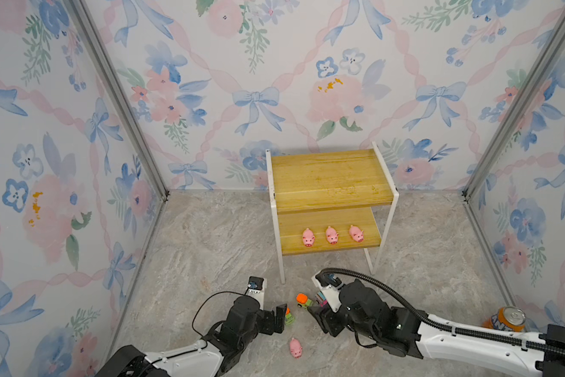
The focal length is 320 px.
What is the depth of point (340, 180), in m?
0.79
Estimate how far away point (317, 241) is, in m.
0.89
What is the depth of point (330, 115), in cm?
101.6
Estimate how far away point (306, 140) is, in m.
1.09
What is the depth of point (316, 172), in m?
0.81
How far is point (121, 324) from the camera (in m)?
0.95
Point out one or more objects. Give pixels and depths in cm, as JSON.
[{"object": "wooden two-tier shelf white frame", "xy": [317, 192], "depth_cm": 76.8}]
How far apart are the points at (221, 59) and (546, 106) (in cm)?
90.6
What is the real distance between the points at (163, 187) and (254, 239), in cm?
43.8
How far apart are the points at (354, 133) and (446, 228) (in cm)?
46.0
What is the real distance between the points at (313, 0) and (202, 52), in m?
0.32
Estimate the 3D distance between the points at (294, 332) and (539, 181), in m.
0.81
